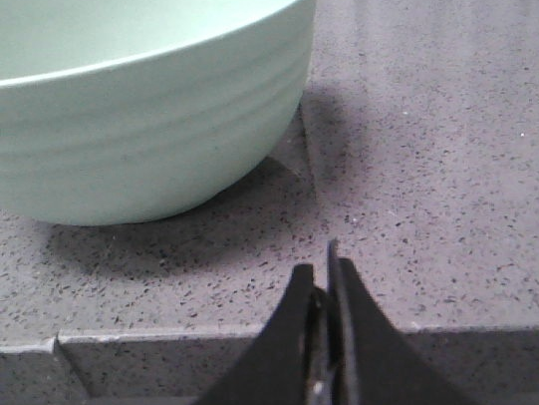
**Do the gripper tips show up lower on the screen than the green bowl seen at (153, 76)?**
yes

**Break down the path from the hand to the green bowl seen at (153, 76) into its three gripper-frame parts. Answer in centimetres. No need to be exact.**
5 cm left, 4 cm up, 6 cm forward

